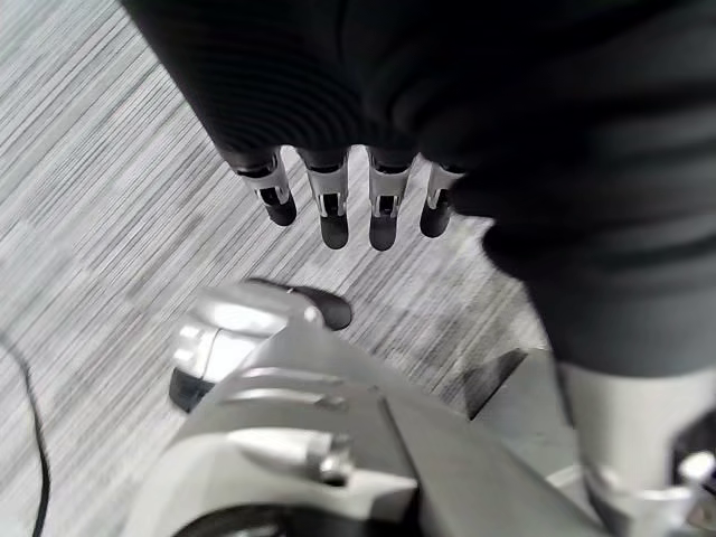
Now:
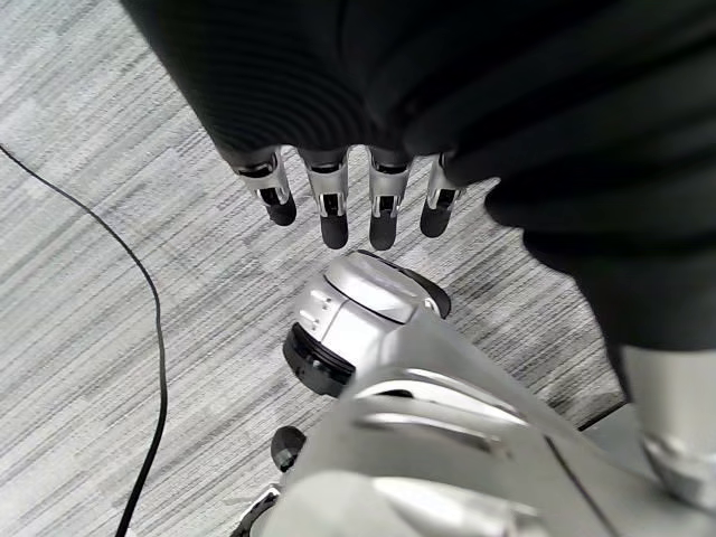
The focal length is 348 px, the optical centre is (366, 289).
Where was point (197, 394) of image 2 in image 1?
[113, 471]
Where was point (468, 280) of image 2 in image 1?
[360, 282]
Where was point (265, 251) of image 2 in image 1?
[149, 303]
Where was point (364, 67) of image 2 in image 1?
on the gripper
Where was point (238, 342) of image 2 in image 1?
[144, 405]
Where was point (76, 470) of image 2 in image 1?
out of view
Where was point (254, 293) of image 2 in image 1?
[148, 350]
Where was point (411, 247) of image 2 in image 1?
[298, 264]
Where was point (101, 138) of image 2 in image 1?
out of view
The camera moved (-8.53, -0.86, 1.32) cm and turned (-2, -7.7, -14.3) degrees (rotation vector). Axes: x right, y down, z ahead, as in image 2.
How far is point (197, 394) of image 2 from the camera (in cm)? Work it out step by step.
Match in image 1: (113, 471)
Lens distortion: small
Corrected for the turn = (113, 471) rotated by (2, 7.7, 14.3) degrees = (150, 386)
Disparity in x = 150 - 197 = -47 px
Pixels from centre = 150 - 366 = -216 px
Depth = (focal length × move right - pixels from centre × move ahead) / disparity = (348 × (-8.53) - (-216) × 1.32) / (-47) = (-2968.44 - (-285.12)) / (-47) = -2683.32 / (-47) = 57.1 cm
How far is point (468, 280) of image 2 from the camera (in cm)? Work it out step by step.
Match in image 1: (360, 282)
Lens distortion: small
Corrected for the turn = (360, 282) rotated by (2, 7.7, 14.3) degrees = (410, 274)
Disparity in x = 410 - 468 = -58 px
Pixels from centre = 410 - 366 = 44 px
Depth = (focal length × move right - pixels from centre × move ahead) / disparity = (348 × (-8.53) - 44 × 1.32) / (-58) = (-2968.44 - 58.08) / (-58) = -3026.52 / (-58) = 52.2 cm
